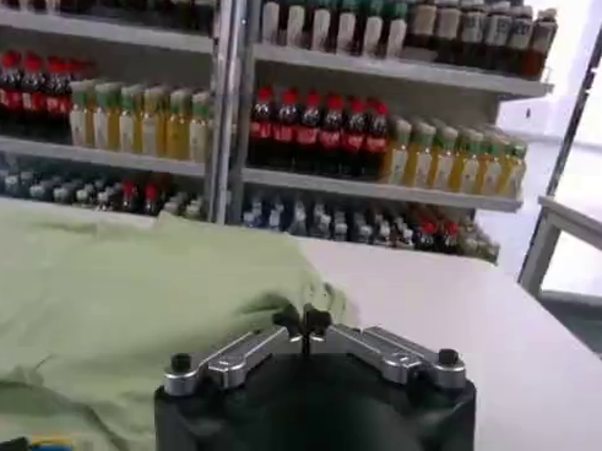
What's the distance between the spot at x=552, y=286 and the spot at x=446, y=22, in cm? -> 161.9
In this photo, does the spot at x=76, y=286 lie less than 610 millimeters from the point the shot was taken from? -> yes
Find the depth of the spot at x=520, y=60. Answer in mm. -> 1229
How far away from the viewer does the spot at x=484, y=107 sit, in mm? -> 1537
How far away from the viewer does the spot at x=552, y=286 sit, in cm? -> 215.9
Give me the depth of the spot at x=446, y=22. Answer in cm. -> 117.4
